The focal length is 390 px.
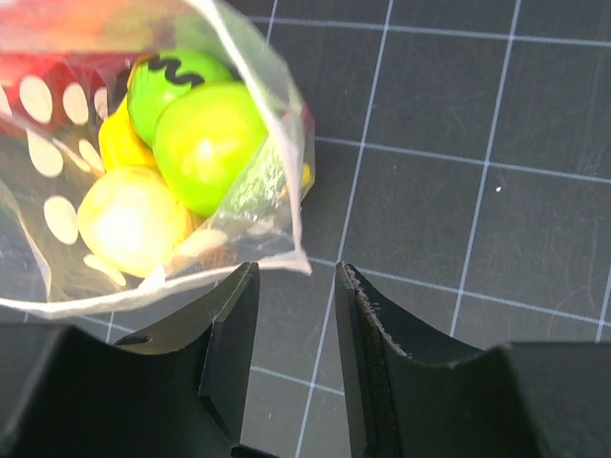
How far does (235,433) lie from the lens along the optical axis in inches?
4.16

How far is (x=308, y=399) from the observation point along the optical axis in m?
0.342

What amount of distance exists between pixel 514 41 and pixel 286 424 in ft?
1.258

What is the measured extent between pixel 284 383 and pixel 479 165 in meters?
0.253

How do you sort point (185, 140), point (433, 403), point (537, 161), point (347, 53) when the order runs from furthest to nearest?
point (347, 53) > point (537, 161) > point (185, 140) > point (433, 403)

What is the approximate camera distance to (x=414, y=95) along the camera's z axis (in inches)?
13.23

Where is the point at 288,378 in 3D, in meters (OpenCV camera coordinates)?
(-0.015, 0.134, 0.347)

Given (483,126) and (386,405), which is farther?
(483,126)

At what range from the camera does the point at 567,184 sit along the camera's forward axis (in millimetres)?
306

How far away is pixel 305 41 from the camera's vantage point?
360 mm

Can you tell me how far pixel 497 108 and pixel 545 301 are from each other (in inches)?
6.34

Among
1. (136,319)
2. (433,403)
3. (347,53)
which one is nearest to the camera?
(433,403)

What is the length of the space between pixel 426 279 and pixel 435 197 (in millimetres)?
70

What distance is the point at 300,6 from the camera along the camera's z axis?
1.191 feet

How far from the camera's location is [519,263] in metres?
0.311

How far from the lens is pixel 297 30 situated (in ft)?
1.189

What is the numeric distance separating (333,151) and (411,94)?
83 millimetres

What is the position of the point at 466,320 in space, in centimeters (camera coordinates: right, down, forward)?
(13.2, 7.5, 31.7)

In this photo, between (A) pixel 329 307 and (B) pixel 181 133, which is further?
(A) pixel 329 307

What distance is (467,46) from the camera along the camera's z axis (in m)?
0.328

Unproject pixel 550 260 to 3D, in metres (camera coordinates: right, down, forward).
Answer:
(0.194, 0.025, 0.306)

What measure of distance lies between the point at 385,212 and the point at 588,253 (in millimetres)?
159
